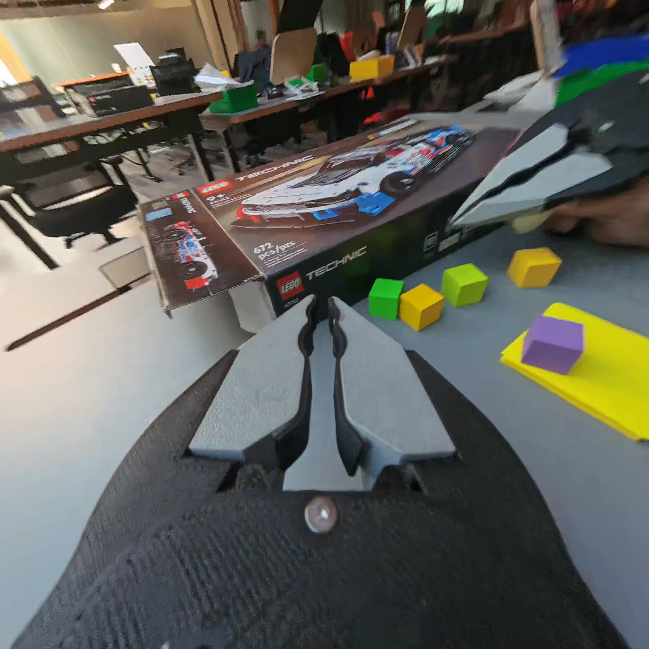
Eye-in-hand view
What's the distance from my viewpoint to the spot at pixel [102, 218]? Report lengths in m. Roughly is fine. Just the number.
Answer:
1.54
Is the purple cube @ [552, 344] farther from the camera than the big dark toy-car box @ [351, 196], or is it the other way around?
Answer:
big dark toy-car box
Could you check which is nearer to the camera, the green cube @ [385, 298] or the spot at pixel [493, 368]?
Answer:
spot at pixel [493, 368]
